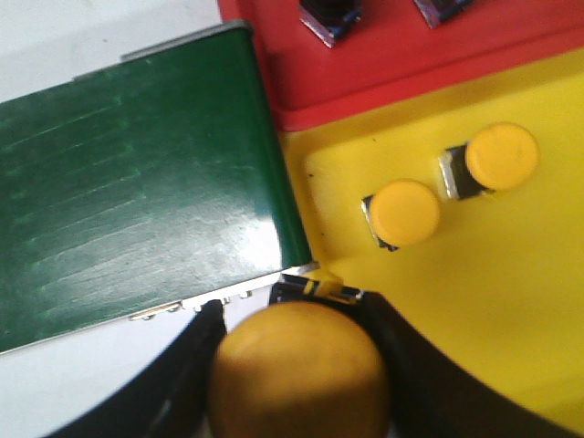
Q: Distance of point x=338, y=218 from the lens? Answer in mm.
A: 322 mm
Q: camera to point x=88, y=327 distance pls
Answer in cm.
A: 26.4 cm
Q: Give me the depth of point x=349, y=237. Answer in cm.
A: 32.1 cm
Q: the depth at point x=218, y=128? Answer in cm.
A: 26.6 cm
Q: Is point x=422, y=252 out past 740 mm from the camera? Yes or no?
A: no
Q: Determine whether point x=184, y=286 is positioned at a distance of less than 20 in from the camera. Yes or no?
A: yes
